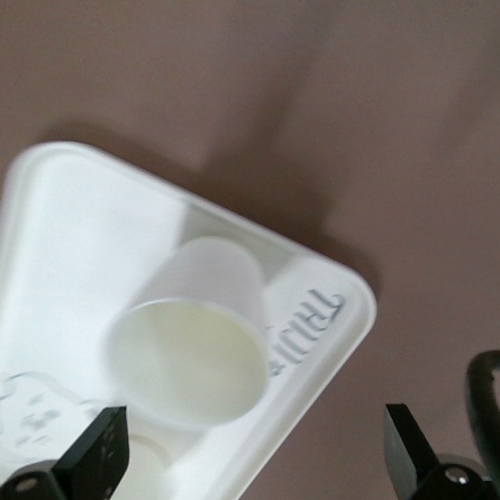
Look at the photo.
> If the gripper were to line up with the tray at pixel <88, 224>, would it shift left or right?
left
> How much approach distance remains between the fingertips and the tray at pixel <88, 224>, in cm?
9.8
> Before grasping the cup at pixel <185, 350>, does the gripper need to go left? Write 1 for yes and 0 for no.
1
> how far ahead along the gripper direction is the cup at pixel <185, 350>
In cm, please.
5.3
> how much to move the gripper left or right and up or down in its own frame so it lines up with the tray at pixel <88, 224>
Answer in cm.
left 10.3; up 6.6
